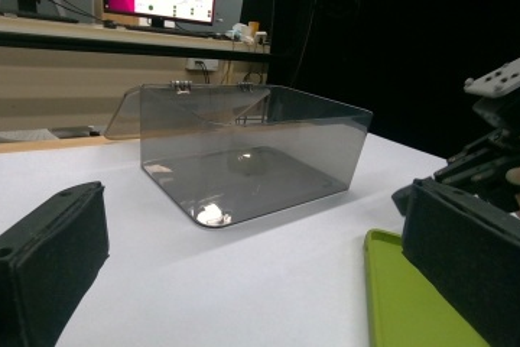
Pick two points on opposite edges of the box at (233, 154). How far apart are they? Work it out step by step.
Actual span: about 25.4 cm
Opposite edges: (141, 151), (357, 160)
Span in the image = sqrt((357 - 141)^2 + (160 - 151)^2) = 216 px
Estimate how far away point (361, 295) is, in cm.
22.7
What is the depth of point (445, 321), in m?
0.208
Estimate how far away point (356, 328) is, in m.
0.199
